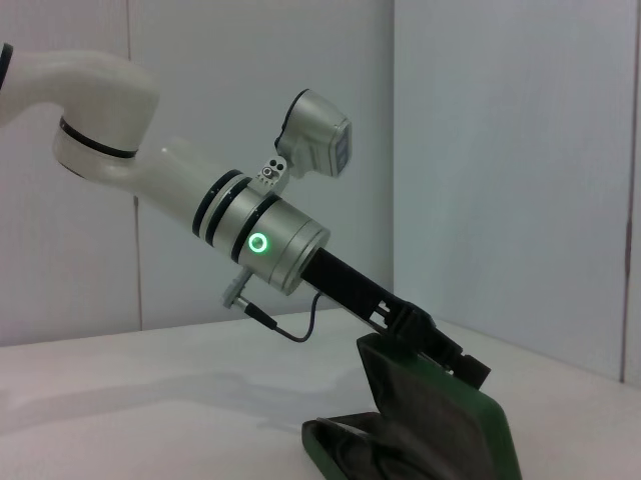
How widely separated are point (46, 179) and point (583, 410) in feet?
1.964

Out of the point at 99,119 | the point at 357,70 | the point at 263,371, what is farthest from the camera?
the point at 357,70

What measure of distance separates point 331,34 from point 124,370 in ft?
1.729

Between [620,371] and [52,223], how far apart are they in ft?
2.049

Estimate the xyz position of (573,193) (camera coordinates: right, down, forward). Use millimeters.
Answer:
(257, -50, 638)

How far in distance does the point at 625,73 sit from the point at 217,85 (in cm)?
47.4

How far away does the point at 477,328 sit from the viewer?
2.574 feet

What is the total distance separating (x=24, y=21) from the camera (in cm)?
67.3

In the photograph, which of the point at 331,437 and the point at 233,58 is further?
the point at 233,58

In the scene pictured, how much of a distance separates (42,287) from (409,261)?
49.1 centimetres

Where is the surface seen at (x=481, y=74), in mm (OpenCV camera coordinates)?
(189, -206, 748)

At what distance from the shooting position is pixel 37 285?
699mm

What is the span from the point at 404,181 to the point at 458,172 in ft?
0.389

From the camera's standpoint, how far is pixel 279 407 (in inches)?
21.36

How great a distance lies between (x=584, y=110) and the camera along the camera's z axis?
62.0 centimetres

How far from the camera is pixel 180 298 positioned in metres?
0.785

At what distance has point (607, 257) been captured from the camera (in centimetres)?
60.7

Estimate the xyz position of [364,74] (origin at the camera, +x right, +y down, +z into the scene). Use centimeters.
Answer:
(5.4, -24.6, 89.1)

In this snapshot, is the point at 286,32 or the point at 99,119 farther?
the point at 286,32

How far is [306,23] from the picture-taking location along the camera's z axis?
0.836m

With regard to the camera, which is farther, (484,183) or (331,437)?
(484,183)

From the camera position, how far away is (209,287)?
802 mm

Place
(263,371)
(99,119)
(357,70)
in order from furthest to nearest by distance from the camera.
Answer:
(357,70) → (263,371) → (99,119)
